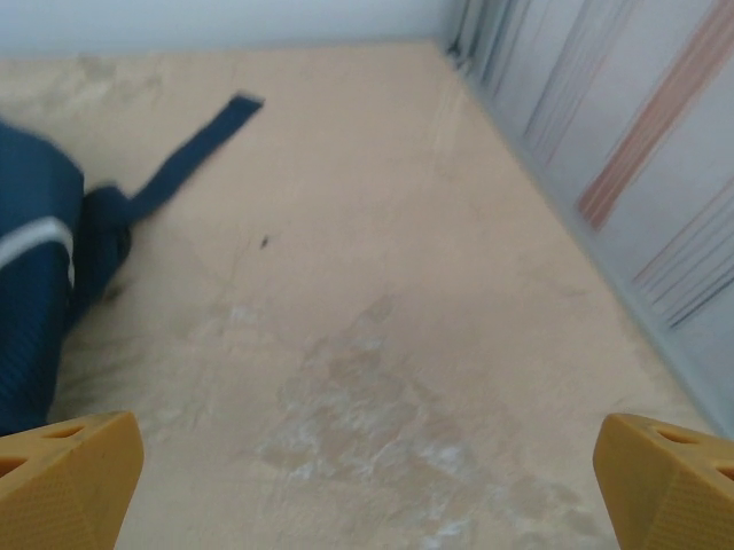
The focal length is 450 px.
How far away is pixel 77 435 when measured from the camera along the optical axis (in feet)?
0.258

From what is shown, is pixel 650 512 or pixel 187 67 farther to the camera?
pixel 187 67

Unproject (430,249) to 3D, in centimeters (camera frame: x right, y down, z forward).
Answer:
(4.2, -1.7, 30.8)

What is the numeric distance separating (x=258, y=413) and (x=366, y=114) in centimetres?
27.6

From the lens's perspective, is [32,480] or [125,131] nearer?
[32,480]

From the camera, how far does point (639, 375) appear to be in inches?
10.56

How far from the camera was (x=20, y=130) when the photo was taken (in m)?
0.235

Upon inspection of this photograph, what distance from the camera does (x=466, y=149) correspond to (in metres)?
0.381

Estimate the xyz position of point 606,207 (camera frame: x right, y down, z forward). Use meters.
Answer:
(0.207, -0.057, 0.389)

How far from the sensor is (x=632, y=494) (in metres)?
0.082

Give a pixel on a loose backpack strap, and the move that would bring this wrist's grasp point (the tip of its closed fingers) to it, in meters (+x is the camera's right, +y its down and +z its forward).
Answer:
(195,150), offset (-0.133, -0.129, 0.245)

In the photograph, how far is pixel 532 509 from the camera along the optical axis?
215 mm

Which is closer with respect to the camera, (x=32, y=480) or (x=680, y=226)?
(x=32, y=480)

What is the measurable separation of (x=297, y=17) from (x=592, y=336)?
43.9 centimetres

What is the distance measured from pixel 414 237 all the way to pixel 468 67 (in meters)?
0.296

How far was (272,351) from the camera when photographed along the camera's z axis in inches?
9.81

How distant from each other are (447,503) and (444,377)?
0.065 m

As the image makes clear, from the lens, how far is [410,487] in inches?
8.46
